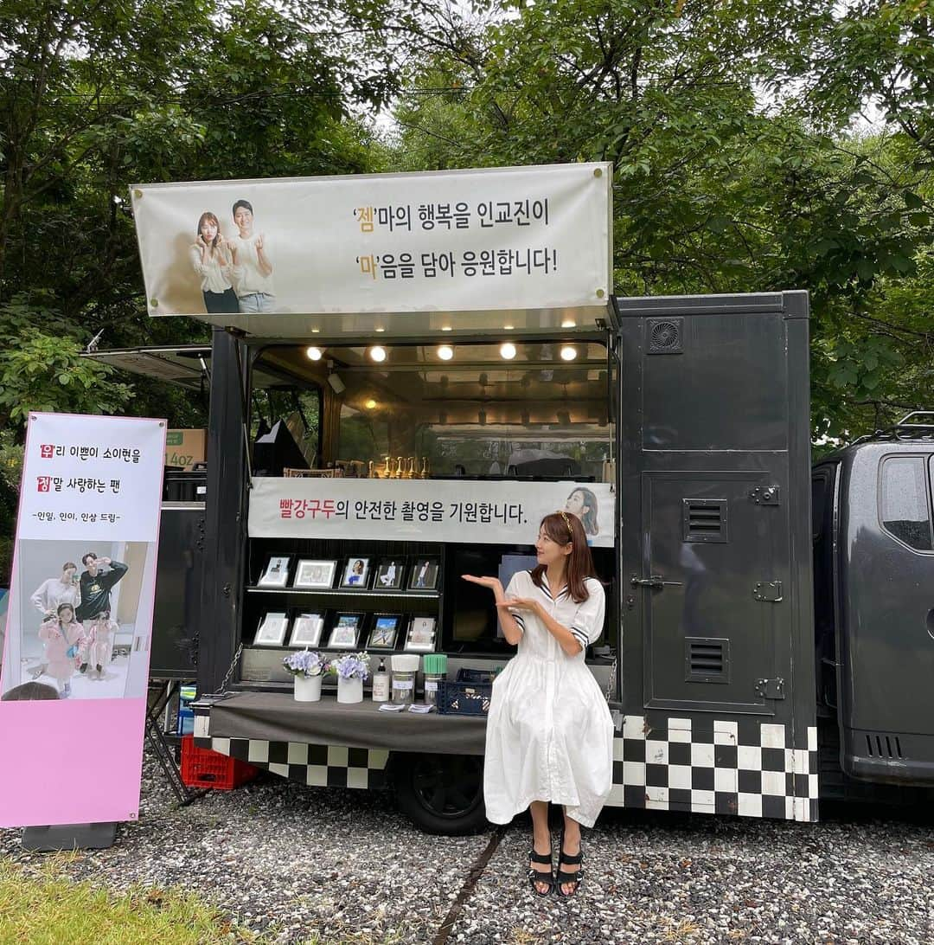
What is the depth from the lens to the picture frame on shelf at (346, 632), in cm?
439.1
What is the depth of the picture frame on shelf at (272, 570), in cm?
444.1
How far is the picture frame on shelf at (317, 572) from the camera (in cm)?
442.6
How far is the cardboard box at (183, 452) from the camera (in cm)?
482.8
